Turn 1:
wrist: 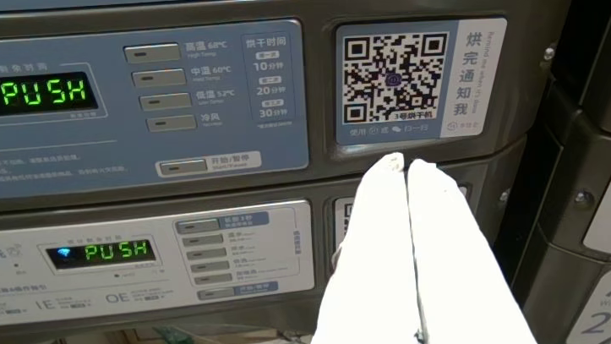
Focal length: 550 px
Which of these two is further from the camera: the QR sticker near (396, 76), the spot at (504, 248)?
I'd go with the spot at (504, 248).
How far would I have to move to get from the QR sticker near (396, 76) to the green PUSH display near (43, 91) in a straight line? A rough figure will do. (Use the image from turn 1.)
Around 20 cm.
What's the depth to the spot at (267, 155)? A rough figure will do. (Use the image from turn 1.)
It's 36 cm away.
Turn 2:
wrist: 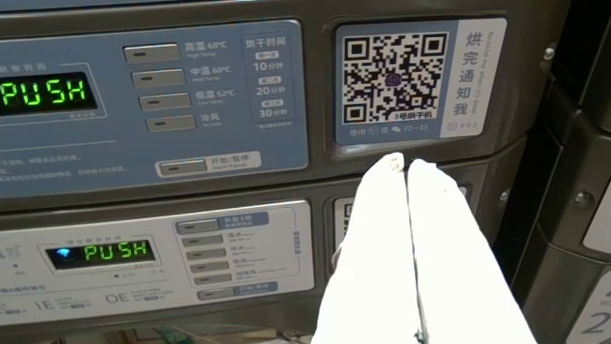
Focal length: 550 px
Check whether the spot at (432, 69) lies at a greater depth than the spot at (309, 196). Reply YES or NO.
NO
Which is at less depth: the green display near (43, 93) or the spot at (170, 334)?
The green display near (43, 93) is closer.
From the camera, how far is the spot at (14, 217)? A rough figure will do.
That's 38 cm.
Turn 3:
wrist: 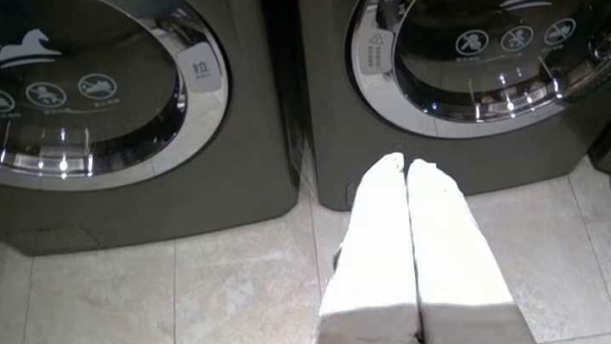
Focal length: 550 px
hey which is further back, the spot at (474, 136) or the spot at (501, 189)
I think the spot at (501, 189).
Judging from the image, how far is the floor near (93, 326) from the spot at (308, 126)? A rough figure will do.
It comes to 67 cm.
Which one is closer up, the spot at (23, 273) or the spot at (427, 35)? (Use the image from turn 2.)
The spot at (427, 35).
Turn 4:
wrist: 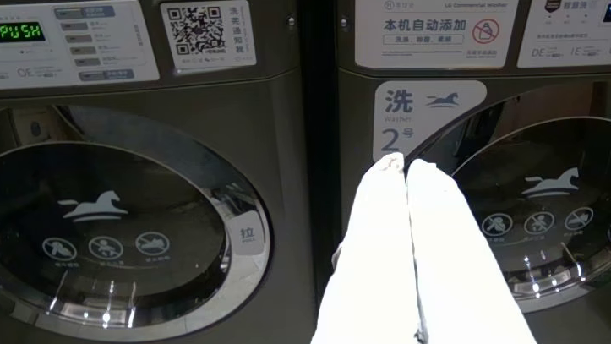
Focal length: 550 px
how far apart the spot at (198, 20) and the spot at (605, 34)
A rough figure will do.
approx 51 cm
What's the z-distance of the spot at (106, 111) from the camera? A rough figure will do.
It's about 76 cm away.
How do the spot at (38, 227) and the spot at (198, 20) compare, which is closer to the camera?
That would be the spot at (198, 20).
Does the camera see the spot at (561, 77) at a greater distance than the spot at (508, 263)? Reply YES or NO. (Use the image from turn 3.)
NO
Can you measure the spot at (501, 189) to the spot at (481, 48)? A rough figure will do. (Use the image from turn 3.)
That's roughly 56 cm.
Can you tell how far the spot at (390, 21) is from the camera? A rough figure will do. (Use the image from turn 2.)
Approximately 31 cm.
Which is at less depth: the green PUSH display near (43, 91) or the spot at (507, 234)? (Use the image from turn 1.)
The nearer one is the green PUSH display near (43, 91).
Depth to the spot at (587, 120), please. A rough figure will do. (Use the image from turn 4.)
Maybe 80 cm.
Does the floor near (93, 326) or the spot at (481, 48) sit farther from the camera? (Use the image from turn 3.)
The floor near (93, 326) is farther.
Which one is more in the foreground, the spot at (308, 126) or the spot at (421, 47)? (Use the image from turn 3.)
The spot at (421, 47), by the look of it.
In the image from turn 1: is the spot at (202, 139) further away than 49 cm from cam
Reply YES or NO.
NO
